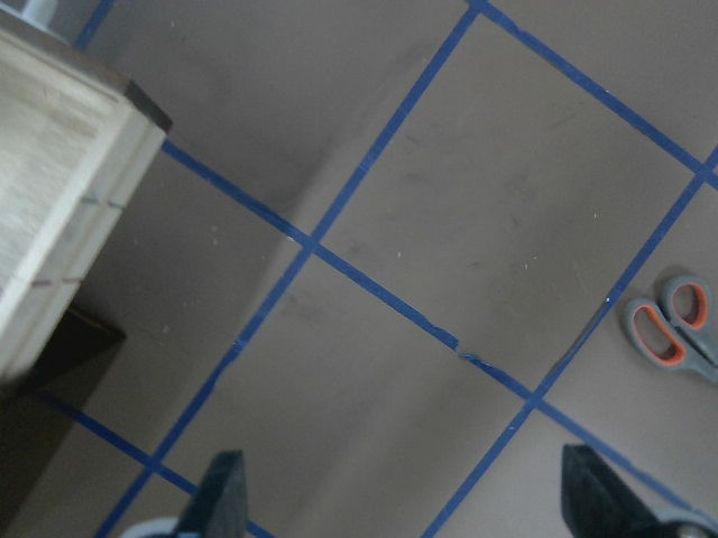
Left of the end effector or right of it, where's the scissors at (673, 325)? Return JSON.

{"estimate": "right"}

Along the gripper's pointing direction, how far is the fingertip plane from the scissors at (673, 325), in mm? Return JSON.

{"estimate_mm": 285}

